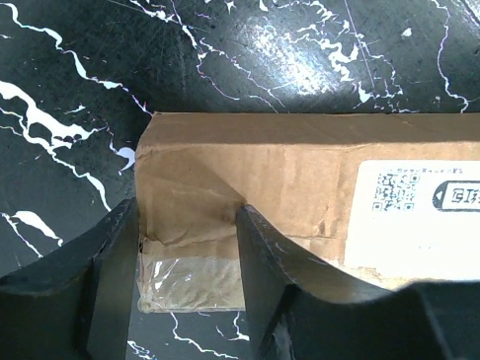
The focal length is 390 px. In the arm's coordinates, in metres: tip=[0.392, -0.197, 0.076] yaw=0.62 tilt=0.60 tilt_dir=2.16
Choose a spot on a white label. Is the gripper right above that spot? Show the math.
White label: pixel (430, 219)
Spot straight below the gripper: (191, 211)
Gap right in the image: about 0.092 m
Gap up in the image: about -0.002 m
Image right, in the arm's axes = (cos(yaw), sin(yaw)) = (cos(0.62), sin(0.62)) = (0.814, 0.581)
Image up, in the arm's axes = (-sin(yaw), cos(yaw)) = (-0.581, 0.814)
Move = gap right * image right + gap up * image up = 0.092 * (0.814, 0.581) + (-0.002) * (-0.581, 0.814) = (0.076, 0.052) m
Goal = tip + move = (0.392, -0.197) + (0.076, 0.052) = (0.468, -0.145) m
Length of the move = sqrt(0.076^2 + 0.052^2) = 0.092 m
Lined up (within 0.02 m)? 0.092 >= 0.02, so no
